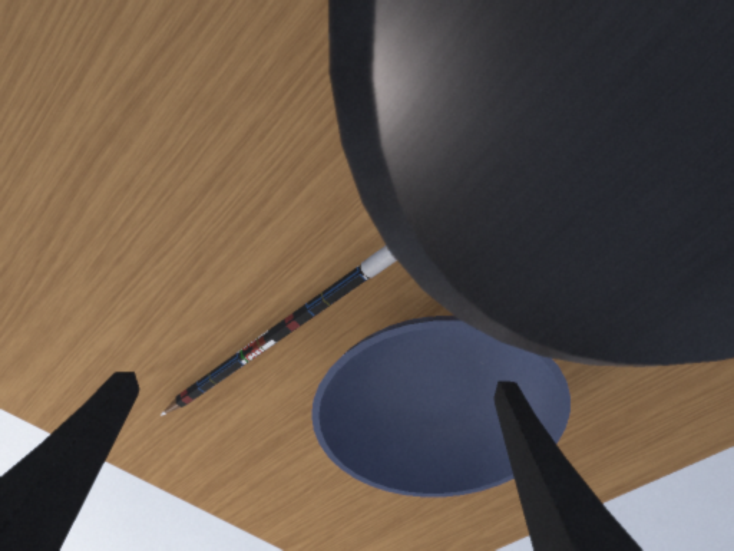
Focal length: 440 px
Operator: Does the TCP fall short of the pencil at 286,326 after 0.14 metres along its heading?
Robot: nope
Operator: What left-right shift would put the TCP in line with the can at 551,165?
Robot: With respect to the gripper tips, the lateral displacement of the can at 551,165 is 2.9 centimetres right.
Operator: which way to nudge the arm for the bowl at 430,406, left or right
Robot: To line up with the bowl at 430,406, the gripper must shift right.
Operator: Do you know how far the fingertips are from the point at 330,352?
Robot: Measured from the fingertips, the point at 330,352 is 8.7 centimetres away.
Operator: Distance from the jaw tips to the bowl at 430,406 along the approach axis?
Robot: The forward distance from the fingertips along the approach axis to the bowl at 430,406 is 6.7 centimetres.
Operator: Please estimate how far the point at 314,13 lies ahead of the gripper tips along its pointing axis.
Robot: To be level with the point at 314,13, the gripper must still advance 6.8 centimetres.
